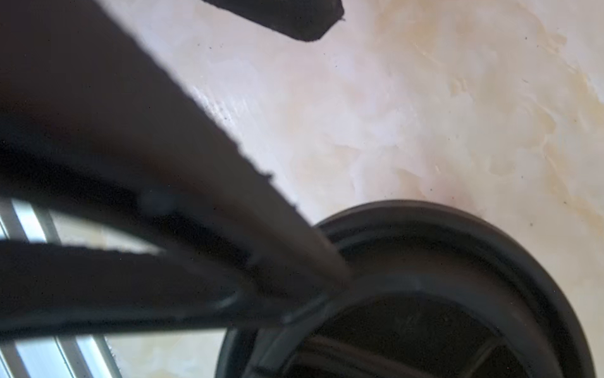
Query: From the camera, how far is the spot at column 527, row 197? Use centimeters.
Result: 18 cm
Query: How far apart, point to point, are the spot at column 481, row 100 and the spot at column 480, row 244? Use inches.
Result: 5 in
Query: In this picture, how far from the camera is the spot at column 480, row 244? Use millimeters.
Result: 88 mm
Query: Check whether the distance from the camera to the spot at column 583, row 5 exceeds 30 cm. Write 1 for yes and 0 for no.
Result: 0
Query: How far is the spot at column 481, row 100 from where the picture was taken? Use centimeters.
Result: 19 cm
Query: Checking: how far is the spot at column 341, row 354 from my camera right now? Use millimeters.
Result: 84 mm
